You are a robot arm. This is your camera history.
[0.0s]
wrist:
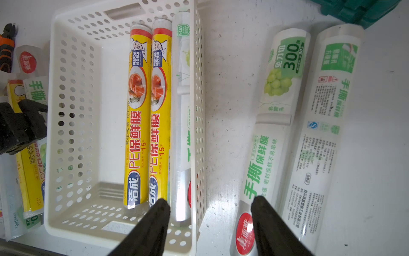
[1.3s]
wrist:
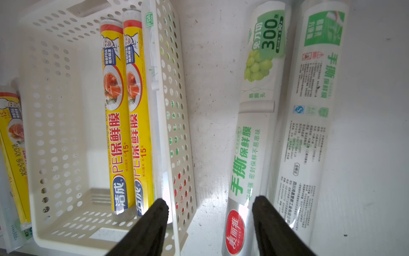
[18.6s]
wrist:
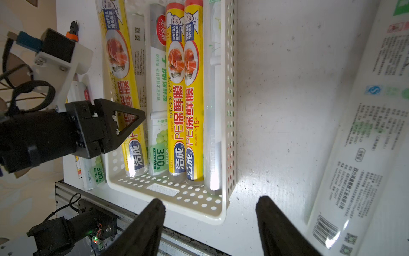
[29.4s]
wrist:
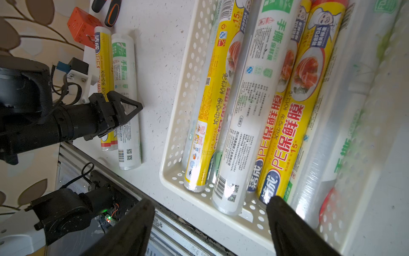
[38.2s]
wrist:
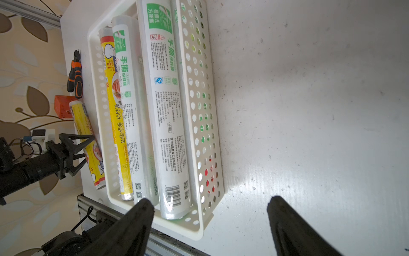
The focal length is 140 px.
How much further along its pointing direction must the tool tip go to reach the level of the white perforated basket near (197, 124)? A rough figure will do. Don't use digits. one hundred six millimetres
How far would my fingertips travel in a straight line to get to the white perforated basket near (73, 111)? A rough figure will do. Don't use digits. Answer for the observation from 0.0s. three hundred eleven millimetres
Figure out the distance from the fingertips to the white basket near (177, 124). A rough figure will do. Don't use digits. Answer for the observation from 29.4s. one hundred seventy-two millimetres
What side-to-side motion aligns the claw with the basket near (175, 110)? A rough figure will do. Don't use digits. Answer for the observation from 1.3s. left: forty-one millimetres
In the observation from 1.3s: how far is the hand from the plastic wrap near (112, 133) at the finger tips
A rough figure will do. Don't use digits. two hundred eleven millimetres
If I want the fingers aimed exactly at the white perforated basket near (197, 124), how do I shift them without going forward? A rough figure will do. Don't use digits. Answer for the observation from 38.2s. left: thirteen millimetres, then up: seven millimetres
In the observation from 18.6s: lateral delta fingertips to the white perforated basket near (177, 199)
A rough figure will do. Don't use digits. left: forty-six millimetres
